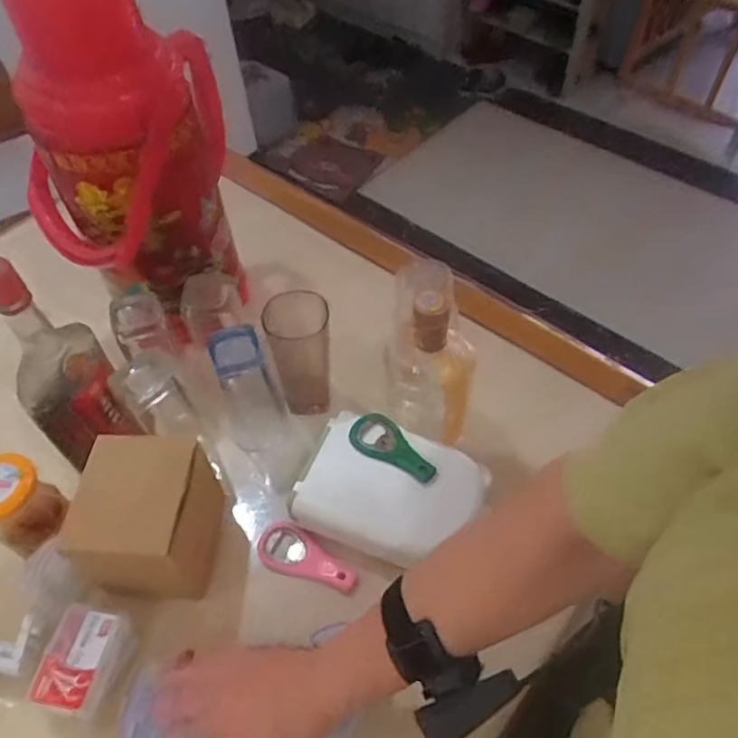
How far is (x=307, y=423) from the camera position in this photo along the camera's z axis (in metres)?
0.675

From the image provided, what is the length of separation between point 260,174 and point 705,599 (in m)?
0.810

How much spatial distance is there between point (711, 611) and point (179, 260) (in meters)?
0.575

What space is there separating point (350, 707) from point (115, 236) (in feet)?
1.565

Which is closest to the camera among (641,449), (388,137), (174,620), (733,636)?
(733,636)

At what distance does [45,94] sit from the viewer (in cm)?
51.7

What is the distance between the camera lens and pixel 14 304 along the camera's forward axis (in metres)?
0.477

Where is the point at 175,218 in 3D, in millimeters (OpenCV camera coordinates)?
(-196, -153, 614)

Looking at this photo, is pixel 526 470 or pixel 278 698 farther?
pixel 526 470

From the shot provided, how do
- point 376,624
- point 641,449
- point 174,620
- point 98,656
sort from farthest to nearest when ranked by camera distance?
1. point 174,620
2. point 98,656
3. point 376,624
4. point 641,449

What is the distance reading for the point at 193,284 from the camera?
0.604 meters

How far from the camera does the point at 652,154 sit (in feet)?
7.818

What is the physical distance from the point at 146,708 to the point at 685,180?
8.494 feet

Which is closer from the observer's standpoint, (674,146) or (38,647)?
(38,647)

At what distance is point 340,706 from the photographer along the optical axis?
410mm

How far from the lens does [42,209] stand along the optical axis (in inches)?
24.80

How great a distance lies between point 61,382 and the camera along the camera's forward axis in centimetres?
54.6

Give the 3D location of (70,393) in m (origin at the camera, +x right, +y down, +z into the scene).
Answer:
(-0.278, 0.023, 0.562)

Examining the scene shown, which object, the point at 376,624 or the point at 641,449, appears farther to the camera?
the point at 376,624

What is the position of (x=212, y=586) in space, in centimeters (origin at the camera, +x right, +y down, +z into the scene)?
(-14.7, 20.5, 57.0)

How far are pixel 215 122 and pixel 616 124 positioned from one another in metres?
2.196

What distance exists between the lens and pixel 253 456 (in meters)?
0.645

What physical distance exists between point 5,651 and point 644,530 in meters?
0.505
